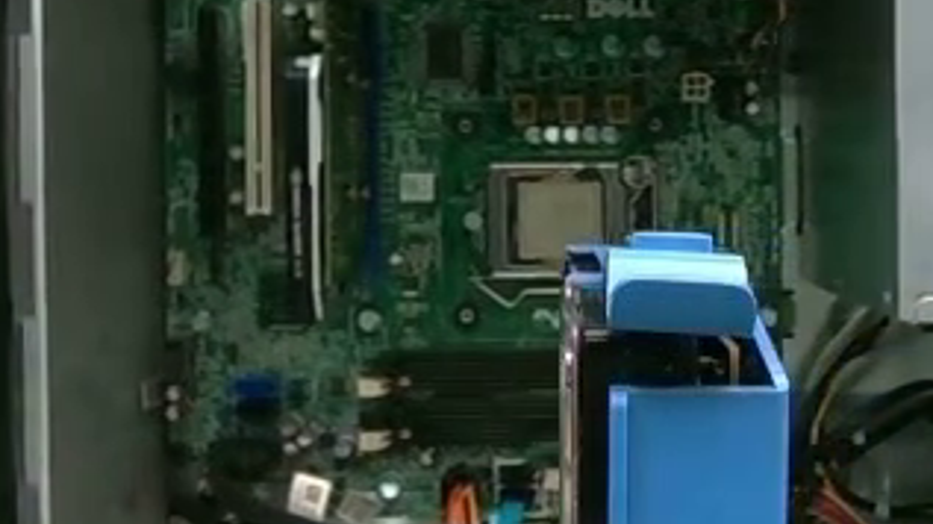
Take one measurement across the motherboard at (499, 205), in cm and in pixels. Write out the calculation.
Real span ≈ 24.2 cm
Endpoints: (169, 209), (781, 202)
Span in pixels = √((781 - 169)² + (209 - 202)²) = 612 px
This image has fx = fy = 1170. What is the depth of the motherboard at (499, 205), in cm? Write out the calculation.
Distance = focal length · real span / span in pixels = 1170 · 24.2 / 612 = 46.3 cm
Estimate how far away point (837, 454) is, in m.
0.457
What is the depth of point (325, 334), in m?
0.459
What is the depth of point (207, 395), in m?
0.459
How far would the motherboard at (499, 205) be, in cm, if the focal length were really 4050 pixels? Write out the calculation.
Distance = focal length · real span / span in pixels = 4050 · 24.2 / 612 = 160.1 cm
